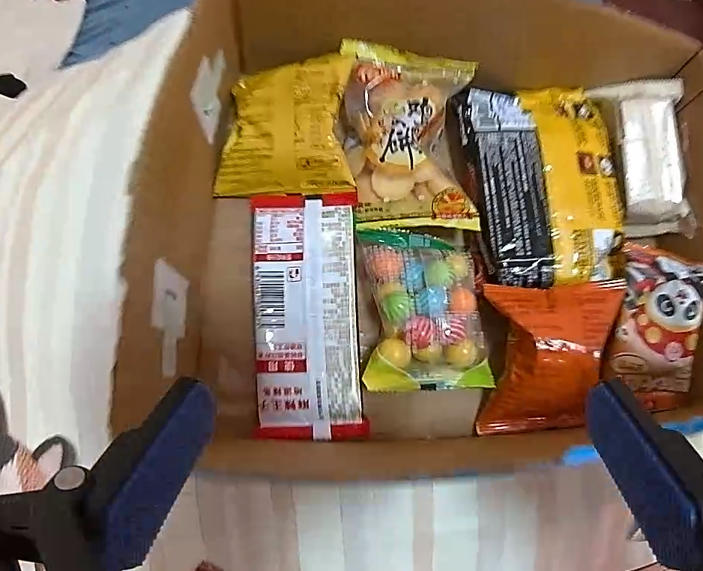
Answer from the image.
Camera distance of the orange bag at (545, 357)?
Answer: Roughly 0.219 meters.
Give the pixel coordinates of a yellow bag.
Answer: (282, 133)
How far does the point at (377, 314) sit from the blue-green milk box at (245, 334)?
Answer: I can't answer that: there isn't a blue-green milk box in the photo.
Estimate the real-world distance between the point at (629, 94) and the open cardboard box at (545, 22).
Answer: About 0.082 meters, straight-line.
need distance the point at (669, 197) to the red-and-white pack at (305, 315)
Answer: Roughly 0.239 meters.
